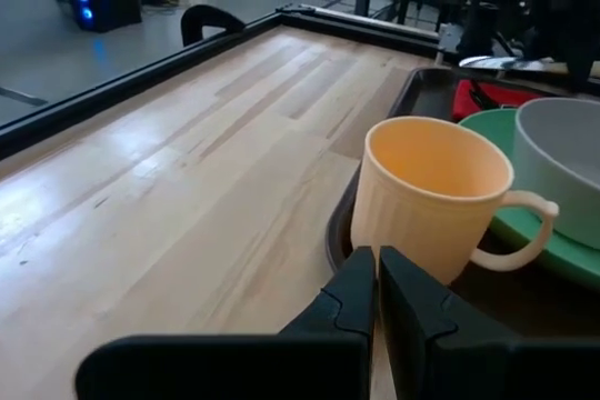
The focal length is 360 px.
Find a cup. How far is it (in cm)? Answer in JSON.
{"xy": [437, 173], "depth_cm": 25.1}
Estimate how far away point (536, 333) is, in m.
0.228
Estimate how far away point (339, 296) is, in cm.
7.2
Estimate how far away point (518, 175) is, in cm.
30.2
